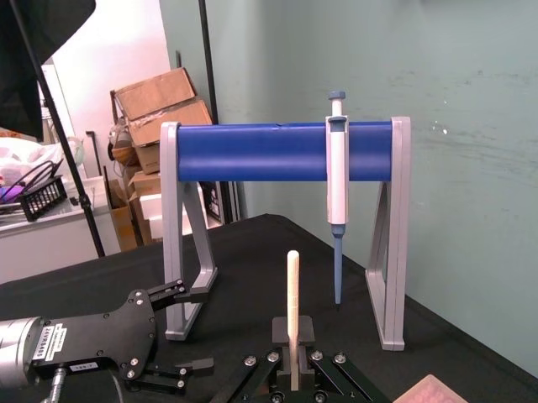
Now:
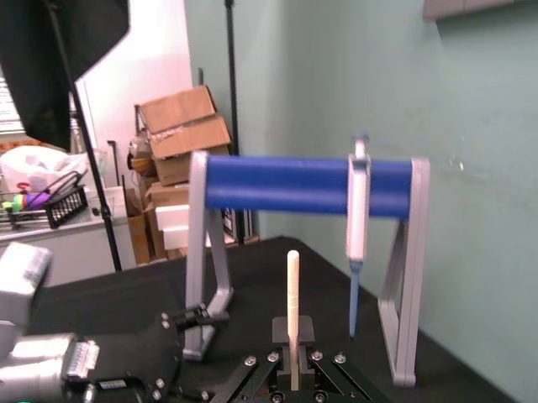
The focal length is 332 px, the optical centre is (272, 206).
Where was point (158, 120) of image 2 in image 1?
[136, 106]
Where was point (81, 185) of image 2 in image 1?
[58, 176]
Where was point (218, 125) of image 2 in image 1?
[199, 108]
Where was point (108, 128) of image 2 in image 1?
[85, 118]
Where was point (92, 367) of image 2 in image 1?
[59, 349]
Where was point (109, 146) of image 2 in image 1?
[88, 137]
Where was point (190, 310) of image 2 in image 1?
[168, 287]
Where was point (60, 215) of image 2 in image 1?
[37, 207]
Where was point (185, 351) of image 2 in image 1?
[167, 332]
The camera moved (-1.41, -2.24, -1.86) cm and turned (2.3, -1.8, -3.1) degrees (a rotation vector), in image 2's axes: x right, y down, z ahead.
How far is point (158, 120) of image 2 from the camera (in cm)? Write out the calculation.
Same point in image 1: (136, 106)
Lens distortion: small
Corrected for the turn = (136, 106) rotated by (-2.3, 1.8, 3.1) degrees = (155, 115)
Shift in y = 115 - 120 = -5 px, too small to triangulate
Depth by eye ~ 164.6 cm
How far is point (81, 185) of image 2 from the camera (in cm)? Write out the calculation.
Same point in image 1: (58, 176)
Lens distortion: small
Corrected for the turn = (58, 176) rotated by (-2.3, 1.8, 3.1) degrees = (75, 179)
Shift in x = 75 - 81 = -6 px, too small to triangulate
Depth by eye ~ 118.0 cm
